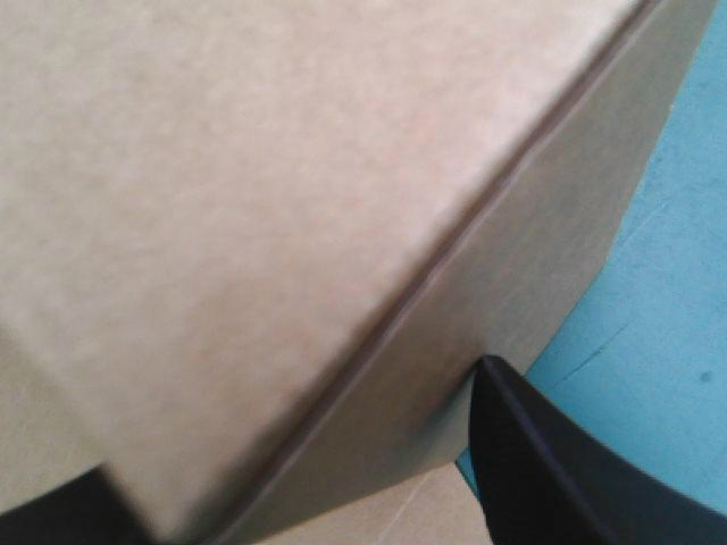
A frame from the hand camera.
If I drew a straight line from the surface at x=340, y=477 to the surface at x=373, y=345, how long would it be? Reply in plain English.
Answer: The estimated distance from the surface at x=373, y=345 to the surface at x=340, y=477 is 3.5 centimeters.
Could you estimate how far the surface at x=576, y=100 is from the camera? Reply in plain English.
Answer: Along the camera's viewing axis, the surface at x=576, y=100 is 7.0 centimeters out.
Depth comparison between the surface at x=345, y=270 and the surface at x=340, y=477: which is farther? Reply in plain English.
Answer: Out of the surface at x=345, y=270 and the surface at x=340, y=477, the one further from the camera is the surface at x=340, y=477.
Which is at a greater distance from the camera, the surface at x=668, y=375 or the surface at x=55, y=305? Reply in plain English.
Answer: Out of the surface at x=668, y=375 and the surface at x=55, y=305, the one further from the camera is the surface at x=668, y=375.
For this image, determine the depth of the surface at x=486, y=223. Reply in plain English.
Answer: The camera sees the surface at x=486, y=223 at a depth of 7.0 centimeters.
